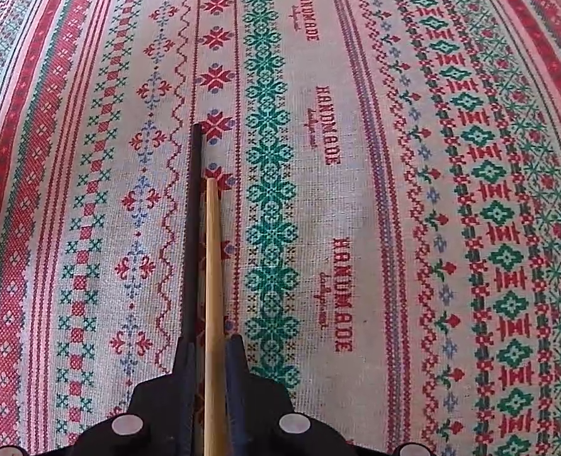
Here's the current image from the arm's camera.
In this image, the depth of the spot at pixel (284, 395) is roughly 9.1 centimeters.
Seen from the camera, the spot at pixel (364, 392) lies at a depth of 12.3 centimeters.
Comparing how far the spot at pixel (311, 409) and the spot at pixel (494, 181) are from the camera, the nearer is the spot at pixel (311, 409).
The actual distance between the wooden chopstick seen at (213, 279) and the black chopstick seen at (192, 230) is close to 2.3 centimeters.
